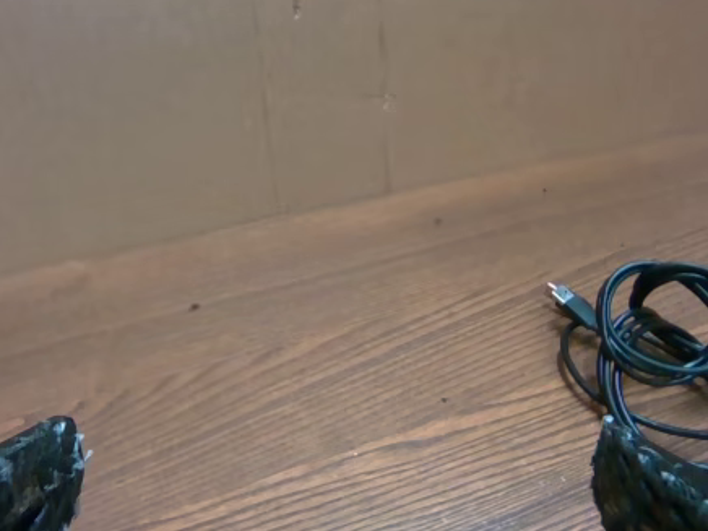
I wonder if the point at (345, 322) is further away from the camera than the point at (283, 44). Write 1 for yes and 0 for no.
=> 0
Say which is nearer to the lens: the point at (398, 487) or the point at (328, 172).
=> The point at (398, 487)
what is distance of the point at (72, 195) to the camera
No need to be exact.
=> 55 centimeters
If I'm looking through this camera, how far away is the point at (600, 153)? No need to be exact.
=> 77 centimeters
